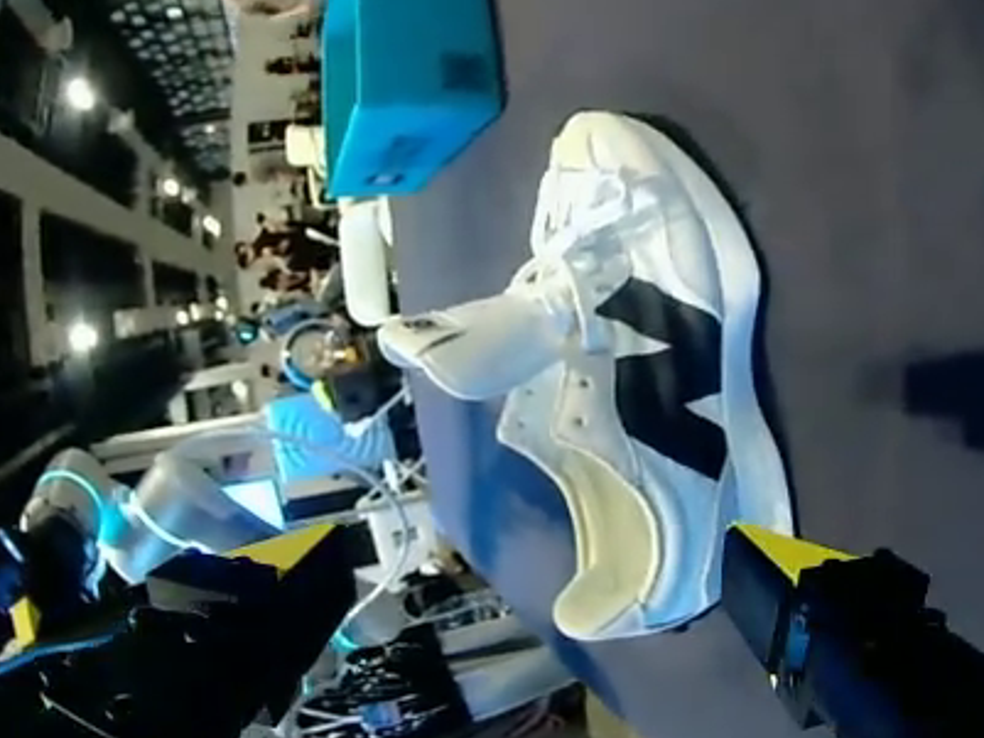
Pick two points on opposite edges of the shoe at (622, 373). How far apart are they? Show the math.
Actual size ~ 14.9 cm
Endpoints: (510, 445), (759, 288)
Apparent size = sqrt((759 - 510)**2 + (445 - 288)**2) = 294 px
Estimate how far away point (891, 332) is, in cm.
18.1
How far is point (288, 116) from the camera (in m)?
5.857
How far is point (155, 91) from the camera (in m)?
5.256
